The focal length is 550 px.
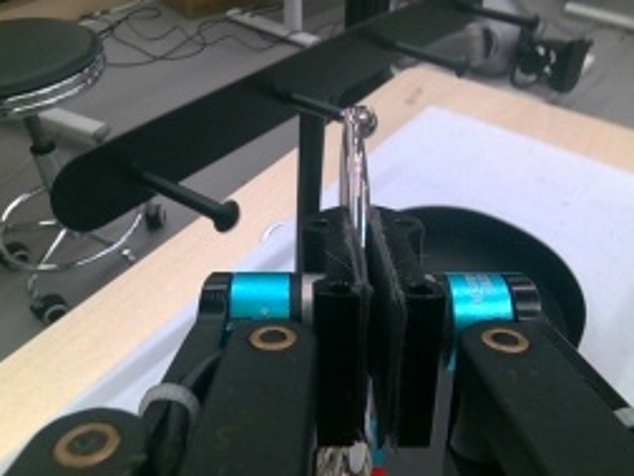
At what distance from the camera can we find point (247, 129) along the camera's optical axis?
0.640 feet

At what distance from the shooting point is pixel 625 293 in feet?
1.235

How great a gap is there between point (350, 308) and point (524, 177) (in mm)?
434

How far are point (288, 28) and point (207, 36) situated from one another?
12.96 inches

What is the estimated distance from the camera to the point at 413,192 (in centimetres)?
45.8

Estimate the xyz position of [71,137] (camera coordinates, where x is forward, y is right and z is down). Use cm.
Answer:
(160.5, -72.4, -29.7)

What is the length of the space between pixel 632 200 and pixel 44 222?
49.36 inches

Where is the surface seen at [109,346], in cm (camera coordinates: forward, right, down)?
(35.2, -13.5, 7.1)

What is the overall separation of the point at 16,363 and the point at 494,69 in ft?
5.854

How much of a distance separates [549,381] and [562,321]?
301 millimetres

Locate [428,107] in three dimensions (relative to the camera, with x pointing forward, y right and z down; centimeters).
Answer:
(56.8, 11.5, -13.5)

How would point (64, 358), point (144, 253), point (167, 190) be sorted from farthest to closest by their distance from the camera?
point (144, 253) > point (64, 358) > point (167, 190)

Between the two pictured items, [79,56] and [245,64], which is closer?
[79,56]

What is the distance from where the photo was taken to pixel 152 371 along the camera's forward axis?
1.065 ft

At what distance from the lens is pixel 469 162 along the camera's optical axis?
1.615 feet

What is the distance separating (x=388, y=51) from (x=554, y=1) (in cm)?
273.3

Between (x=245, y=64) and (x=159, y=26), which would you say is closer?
(x=245, y=64)

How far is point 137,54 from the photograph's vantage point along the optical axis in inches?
82.51

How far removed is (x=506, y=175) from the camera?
477mm

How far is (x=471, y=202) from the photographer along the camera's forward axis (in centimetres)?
44.9

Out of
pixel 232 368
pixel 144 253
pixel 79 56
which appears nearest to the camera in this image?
pixel 232 368

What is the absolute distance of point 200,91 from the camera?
1.891 m

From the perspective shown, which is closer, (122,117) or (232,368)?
(232,368)
